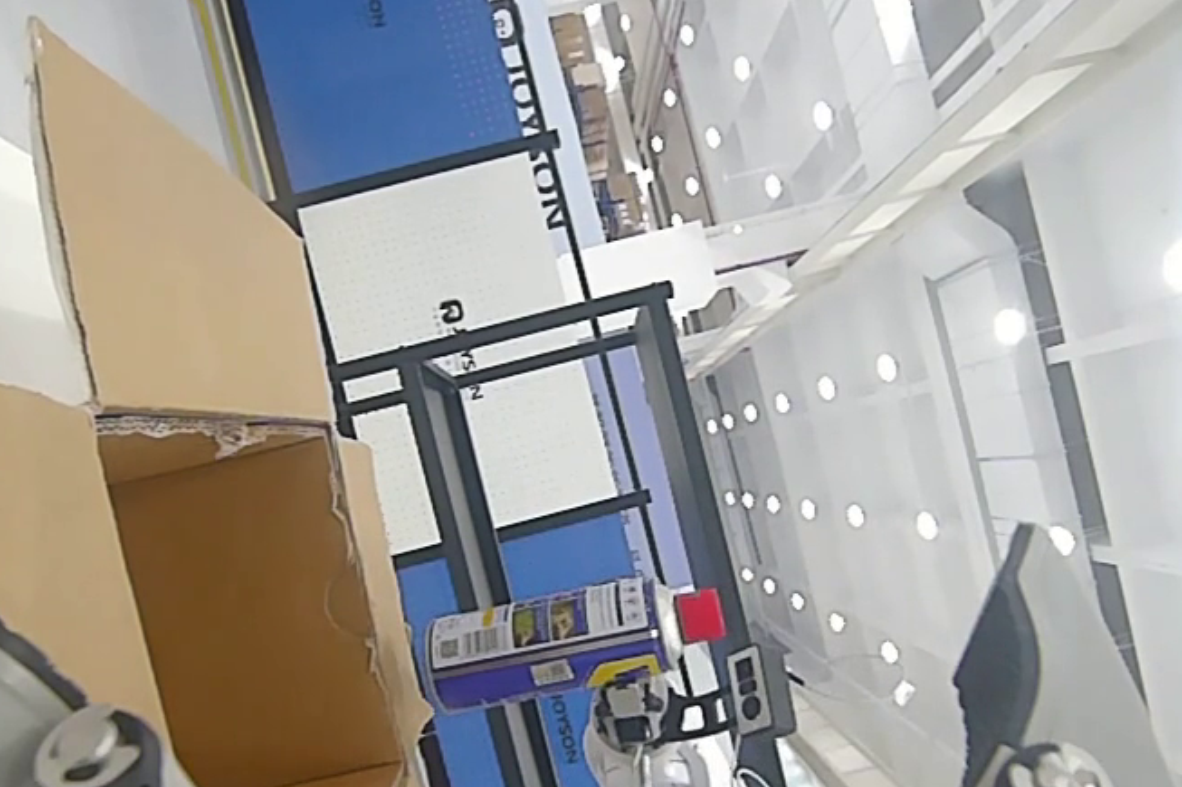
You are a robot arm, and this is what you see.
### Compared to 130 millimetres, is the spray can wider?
No

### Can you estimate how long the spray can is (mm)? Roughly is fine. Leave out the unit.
202

